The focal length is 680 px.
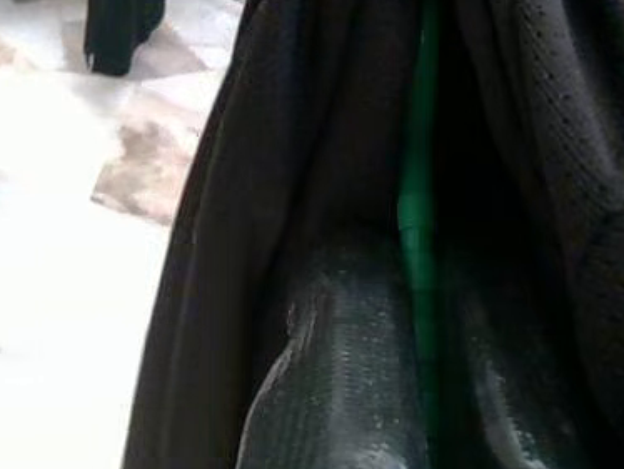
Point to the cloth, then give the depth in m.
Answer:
[277,251], 0.093 m

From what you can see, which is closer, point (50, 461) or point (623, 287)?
point (623, 287)

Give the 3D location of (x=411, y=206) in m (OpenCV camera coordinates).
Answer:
(0.013, -0.004, 0.088)

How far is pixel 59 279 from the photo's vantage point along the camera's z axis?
1.046 m

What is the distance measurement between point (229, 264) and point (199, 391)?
0.020 m

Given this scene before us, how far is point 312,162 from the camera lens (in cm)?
9.0

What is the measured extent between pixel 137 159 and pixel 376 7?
47.01 inches

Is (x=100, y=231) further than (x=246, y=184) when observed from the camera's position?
Yes

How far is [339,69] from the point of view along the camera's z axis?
8.5 cm

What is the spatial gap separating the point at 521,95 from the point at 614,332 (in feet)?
0.085

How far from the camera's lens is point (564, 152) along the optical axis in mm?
60

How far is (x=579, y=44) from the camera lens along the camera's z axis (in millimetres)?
69

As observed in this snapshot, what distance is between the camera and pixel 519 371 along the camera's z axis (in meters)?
0.060

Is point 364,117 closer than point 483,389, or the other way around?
point 483,389

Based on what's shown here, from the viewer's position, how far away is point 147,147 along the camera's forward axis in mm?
1250

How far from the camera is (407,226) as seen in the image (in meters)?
0.088

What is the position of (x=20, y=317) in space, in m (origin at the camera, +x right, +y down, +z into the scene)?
(-0.413, 0.119, 0.996)

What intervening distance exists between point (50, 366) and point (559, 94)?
99.1 centimetres
